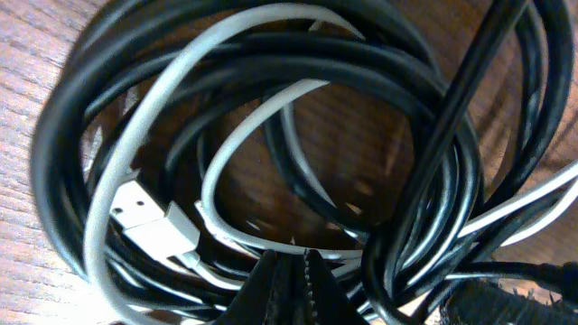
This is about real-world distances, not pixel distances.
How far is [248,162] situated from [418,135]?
2.01 inches

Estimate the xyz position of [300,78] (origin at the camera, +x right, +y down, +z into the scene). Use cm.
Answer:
(0.2, -2.1, 7.1)

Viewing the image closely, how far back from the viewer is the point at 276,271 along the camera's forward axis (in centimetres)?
7.9

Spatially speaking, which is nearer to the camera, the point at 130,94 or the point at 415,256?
the point at 130,94

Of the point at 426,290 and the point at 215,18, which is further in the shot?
the point at 426,290

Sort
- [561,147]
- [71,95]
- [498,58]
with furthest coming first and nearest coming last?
1. [561,147]
2. [498,58]
3. [71,95]

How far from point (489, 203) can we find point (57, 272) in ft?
0.488

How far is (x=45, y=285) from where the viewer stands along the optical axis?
89mm

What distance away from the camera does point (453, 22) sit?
0.077m

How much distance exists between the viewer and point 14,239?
80 millimetres

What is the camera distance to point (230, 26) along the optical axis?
0.206ft

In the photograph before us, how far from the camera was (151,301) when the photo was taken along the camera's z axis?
94 millimetres

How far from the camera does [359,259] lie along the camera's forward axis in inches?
4.34

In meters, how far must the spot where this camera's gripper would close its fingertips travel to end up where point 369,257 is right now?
0.028

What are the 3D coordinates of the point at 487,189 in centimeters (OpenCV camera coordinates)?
(7.6, 1.0, 11.3)

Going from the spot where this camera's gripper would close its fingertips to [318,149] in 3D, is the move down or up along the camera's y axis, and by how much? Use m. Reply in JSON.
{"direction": "up", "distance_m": 0.038}

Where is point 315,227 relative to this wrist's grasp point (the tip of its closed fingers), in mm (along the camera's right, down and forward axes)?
(10, -11, 8)

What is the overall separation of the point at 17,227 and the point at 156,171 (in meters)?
0.039

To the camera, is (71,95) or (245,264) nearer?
(71,95)

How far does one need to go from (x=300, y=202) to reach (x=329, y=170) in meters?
0.015

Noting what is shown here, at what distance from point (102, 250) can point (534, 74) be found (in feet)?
0.437

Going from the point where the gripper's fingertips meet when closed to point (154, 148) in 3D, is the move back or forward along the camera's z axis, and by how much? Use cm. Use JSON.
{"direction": "back", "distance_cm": 1.7}

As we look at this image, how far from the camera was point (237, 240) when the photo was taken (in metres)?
0.093

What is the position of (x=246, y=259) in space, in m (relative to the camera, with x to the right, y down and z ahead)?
(-0.016, 0.034, 0.102)

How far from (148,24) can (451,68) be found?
0.079 metres

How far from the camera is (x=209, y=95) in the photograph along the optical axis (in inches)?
2.91

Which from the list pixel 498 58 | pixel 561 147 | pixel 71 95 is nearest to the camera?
pixel 71 95
